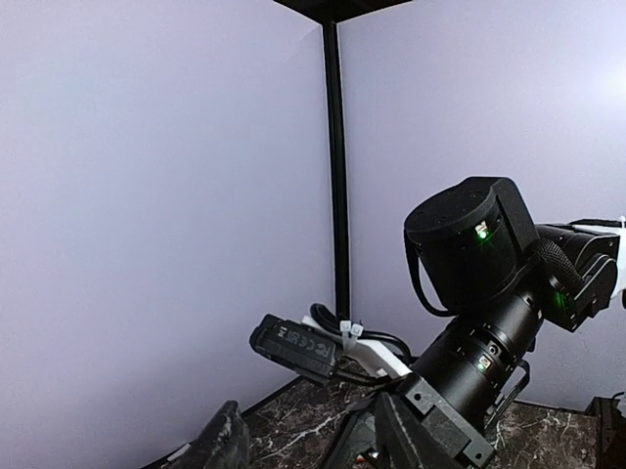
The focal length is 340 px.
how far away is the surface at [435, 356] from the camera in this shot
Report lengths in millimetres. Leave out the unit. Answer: 181
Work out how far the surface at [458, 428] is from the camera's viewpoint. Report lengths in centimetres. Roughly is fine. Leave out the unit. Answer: 13
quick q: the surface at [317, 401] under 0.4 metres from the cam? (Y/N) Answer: N
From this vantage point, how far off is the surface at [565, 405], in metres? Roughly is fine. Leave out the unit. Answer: 0.56
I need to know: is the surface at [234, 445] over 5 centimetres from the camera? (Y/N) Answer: Y
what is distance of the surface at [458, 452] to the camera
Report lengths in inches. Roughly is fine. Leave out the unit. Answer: 5
